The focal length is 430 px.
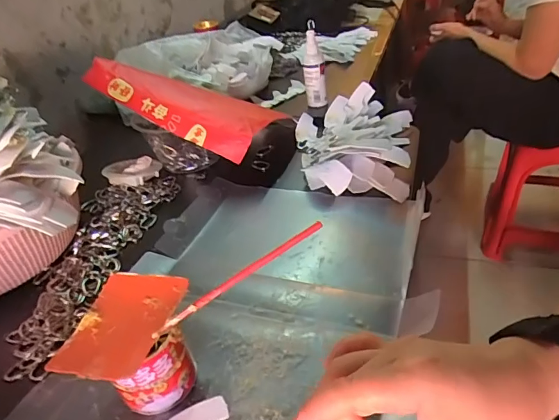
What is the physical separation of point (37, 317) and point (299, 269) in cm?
28.7

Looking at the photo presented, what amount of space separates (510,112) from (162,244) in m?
1.156

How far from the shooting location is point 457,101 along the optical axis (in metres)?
1.233

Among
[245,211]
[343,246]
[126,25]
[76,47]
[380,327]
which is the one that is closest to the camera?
[380,327]

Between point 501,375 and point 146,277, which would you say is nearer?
point 501,375

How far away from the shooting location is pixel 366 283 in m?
0.450

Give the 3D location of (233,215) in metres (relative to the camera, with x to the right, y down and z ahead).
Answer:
(-0.062, 0.008, 0.591)

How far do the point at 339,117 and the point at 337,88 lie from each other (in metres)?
0.375

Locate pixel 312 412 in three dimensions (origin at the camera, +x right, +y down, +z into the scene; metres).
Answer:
(0.017, 0.104, 0.221)

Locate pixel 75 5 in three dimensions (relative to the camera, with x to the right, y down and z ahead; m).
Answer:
(-0.433, -0.434, 0.936)

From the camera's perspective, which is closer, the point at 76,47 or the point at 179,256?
the point at 179,256

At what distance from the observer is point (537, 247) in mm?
1412

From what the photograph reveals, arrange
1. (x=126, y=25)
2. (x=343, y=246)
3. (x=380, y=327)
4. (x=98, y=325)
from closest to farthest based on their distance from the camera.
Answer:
(x=98, y=325)
(x=380, y=327)
(x=343, y=246)
(x=126, y=25)

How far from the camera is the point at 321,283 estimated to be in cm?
46.0

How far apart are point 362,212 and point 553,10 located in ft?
3.003

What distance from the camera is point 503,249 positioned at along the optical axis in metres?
1.441

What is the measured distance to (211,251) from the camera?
543mm

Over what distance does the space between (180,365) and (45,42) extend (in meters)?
0.788

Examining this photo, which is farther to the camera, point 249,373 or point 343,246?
point 343,246

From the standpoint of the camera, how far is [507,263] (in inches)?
57.51

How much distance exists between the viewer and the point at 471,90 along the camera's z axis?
3.989 ft

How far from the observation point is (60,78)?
91.6 centimetres

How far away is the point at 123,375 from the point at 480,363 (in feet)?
0.805
